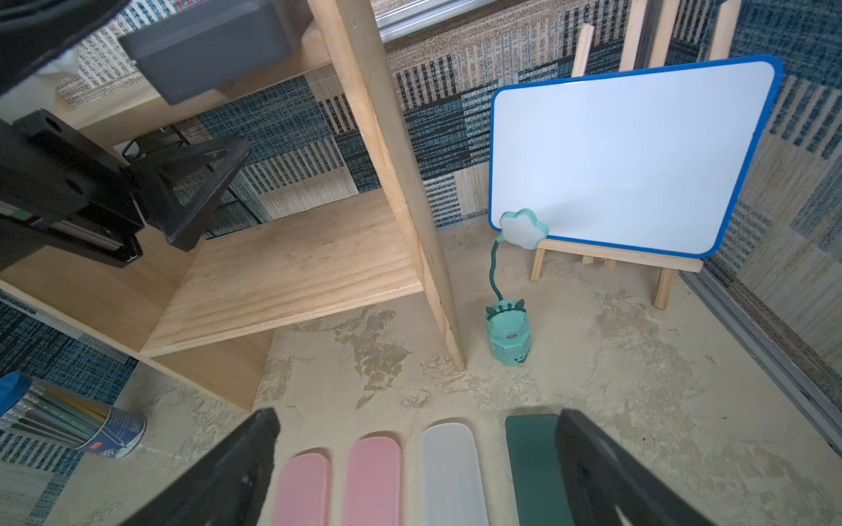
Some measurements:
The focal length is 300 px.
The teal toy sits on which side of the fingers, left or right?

right

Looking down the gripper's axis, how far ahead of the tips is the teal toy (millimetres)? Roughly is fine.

223 mm

